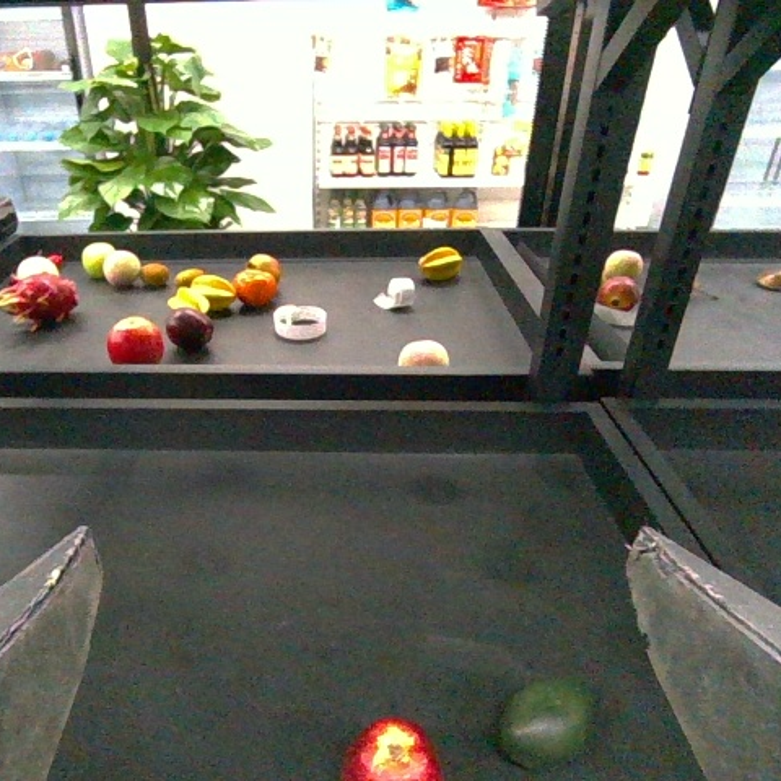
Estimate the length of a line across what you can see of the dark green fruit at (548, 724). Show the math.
Actual size ≈ 6.8 cm
Edge pixels: (498, 724), (589, 724)
Apparent size = 589 − 498 = 91 px
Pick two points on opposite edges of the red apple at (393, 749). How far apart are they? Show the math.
Actual size ≈ 5.8 cm
Edge pixels: (350, 749), (431, 749)
Apparent size = 431 − 350 = 81 px
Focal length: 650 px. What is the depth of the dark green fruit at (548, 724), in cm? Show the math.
Depth = focal length × actual size / apparent size = 650 × 6.8 / 91 = 48.6 cm
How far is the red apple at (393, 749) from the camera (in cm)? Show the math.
Depth = focal length × actual size / apparent size = 650 × 5.8 / 81 = 46.5 cm
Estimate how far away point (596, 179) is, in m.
0.747
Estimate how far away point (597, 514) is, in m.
0.761
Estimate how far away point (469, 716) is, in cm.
55.0
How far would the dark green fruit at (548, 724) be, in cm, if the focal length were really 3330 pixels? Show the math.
Depth = focal length × actual size / apparent size = 3330 × 6.8 / 91 = 248.8 cm
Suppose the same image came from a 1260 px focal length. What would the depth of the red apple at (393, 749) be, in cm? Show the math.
Depth = focal length × actual size / apparent size = 1260 × 5.8 / 81 = 90.2 cm
